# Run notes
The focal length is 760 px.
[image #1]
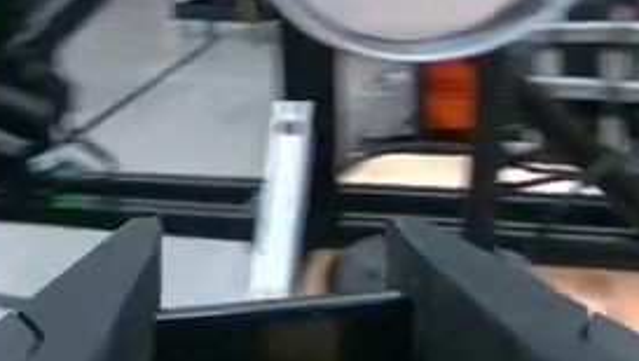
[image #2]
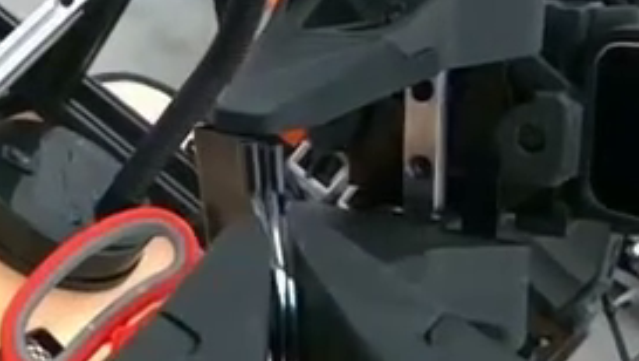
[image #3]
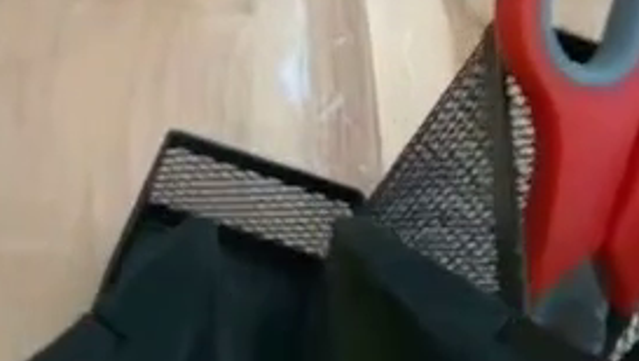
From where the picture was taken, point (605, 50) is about 13 cm away.
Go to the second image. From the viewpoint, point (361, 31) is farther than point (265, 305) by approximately 7 cm.
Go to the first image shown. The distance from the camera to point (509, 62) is 41 cm.
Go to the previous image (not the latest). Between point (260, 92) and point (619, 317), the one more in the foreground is point (260, 92).
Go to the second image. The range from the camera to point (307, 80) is 13 cm.
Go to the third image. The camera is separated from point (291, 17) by 29 cm.
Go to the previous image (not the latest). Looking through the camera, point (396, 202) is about 20 cm away.
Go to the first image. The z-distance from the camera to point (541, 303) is 8 cm.
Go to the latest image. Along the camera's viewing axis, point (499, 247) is 14 cm out.
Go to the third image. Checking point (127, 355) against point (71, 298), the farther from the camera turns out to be point (71, 298).
